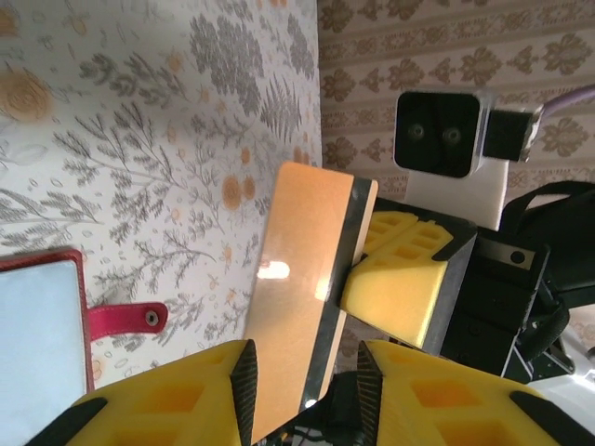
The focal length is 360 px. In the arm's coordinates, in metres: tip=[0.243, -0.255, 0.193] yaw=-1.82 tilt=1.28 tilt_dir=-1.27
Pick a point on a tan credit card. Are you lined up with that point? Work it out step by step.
Tan credit card: at (321, 208)
Going straight down, the gripper lands: left of the picture
Error right in the picture ≈ 0.009 m
Error up in the picture ≈ 0.039 m
Picture right, in the arm's axes = (cos(yaw), sin(yaw)) = (cos(-1.82), sin(-1.82)) = (-0.247, -0.969)
Picture up, in the arm's axes = (-sin(yaw), cos(yaw)) = (0.969, -0.247)
Move = error right * picture right + error up * picture up = 0.009 * (-0.247, -0.969) + 0.039 * (0.969, -0.247) = (0.036, -0.018) m
New position = tip + move = (0.243, -0.255) + (0.036, -0.018) = (0.279, -0.273) m
Distance to move = sqrt(0.036^2 + (-0.018)^2) = 0.040 m
Lined up (within 0.02 m)? 0.040 >= 0.02, so no
